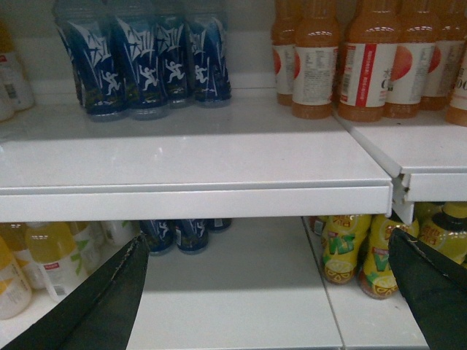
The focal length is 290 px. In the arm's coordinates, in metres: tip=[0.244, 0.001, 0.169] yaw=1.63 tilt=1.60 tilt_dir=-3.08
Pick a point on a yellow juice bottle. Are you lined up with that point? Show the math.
Yellow juice bottle: at (317, 34)
Spot straight below the gripper: below the image
Error right in the image ≈ 0.098 m
Error up in the image ≈ 0.372 m
Image right, in the arm's axes = (cos(yaw), sin(yaw)) = (cos(1.63), sin(1.63)) = (-0.059, 0.998)
Image up, in the arm's axes = (-sin(yaw), cos(yaw)) = (-0.998, -0.059)
Move = error right × image right + error up × image up = 0.098 × (-0.059, 0.998) + 0.372 × (-0.998, -0.059) = (-0.377, 0.076) m
Goal = tip + move = (0.244, 0.001) + (-0.377, 0.076) = (-0.133, 0.077) m
Distance to move = √((-0.377)² + 0.076²) = 0.385 m
Lined up (within 0.02 m)? 0.385 ≥ 0.02, so no
